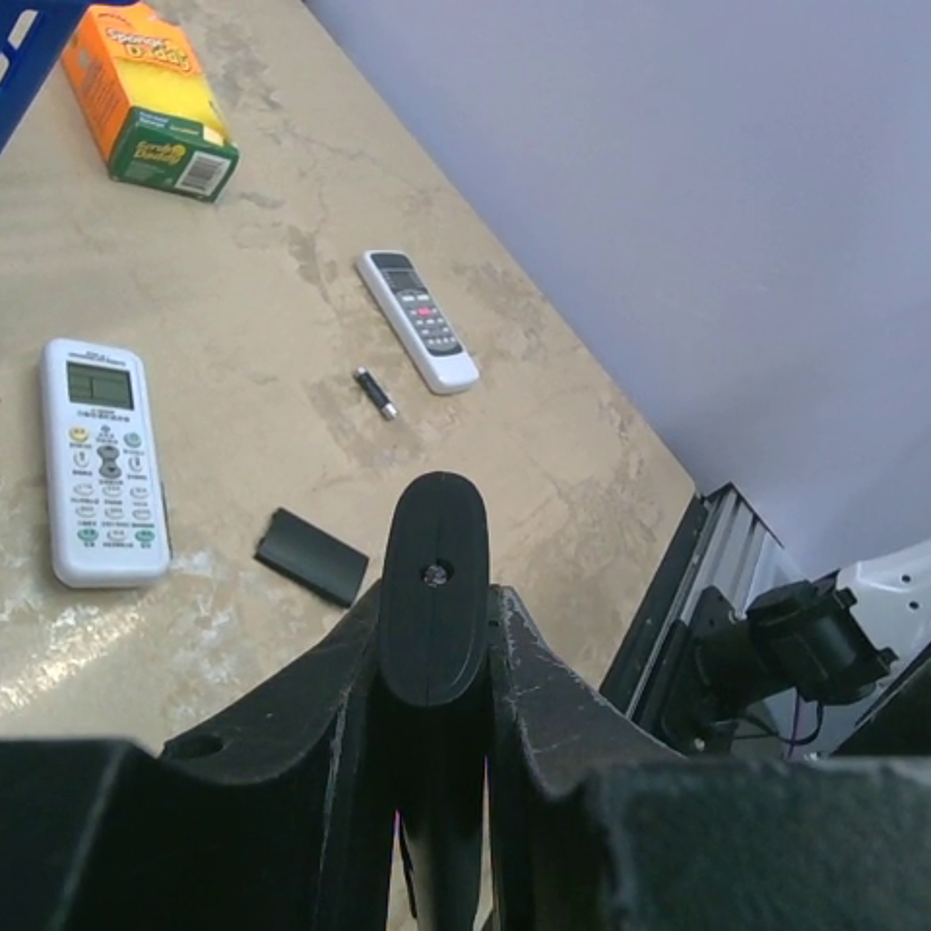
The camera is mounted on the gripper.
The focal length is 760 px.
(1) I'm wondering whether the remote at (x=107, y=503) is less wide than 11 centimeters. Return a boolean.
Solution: true
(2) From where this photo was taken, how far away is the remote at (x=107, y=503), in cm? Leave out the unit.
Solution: 34.8
